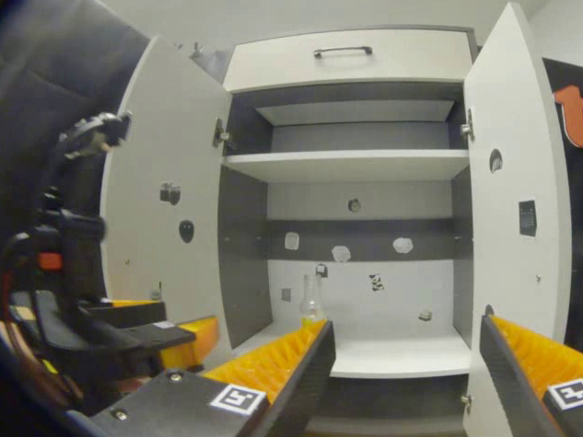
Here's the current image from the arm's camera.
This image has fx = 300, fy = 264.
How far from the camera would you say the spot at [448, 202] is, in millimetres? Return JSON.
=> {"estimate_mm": 681}
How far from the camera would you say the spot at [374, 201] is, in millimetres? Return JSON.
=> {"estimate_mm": 739}
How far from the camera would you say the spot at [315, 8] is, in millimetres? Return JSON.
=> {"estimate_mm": 1788}
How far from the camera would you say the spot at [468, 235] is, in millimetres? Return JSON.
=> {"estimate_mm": 529}
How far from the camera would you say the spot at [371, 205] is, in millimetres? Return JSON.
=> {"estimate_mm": 742}
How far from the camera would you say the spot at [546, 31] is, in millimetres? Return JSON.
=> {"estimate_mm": 1046}
